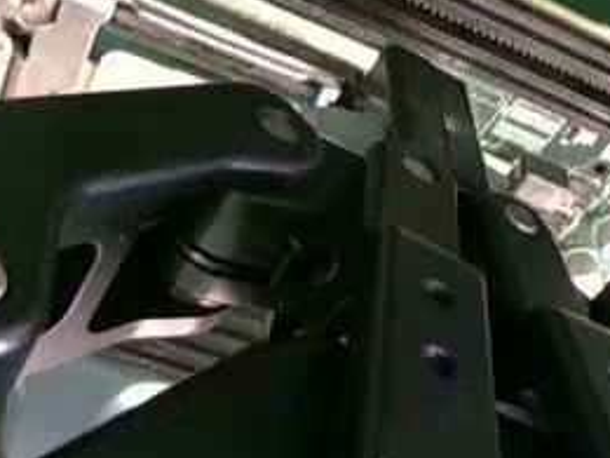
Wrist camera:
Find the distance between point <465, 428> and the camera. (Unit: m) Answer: approximately 0.076 metres
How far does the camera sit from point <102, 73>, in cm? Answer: approximately 17.0 centimetres
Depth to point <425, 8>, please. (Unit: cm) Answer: approximately 16.0 centimetres
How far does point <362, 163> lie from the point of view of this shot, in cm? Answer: approximately 11.9 centimetres
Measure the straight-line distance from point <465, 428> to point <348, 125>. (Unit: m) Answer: approximately 0.060 metres
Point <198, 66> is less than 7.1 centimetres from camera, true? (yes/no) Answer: no
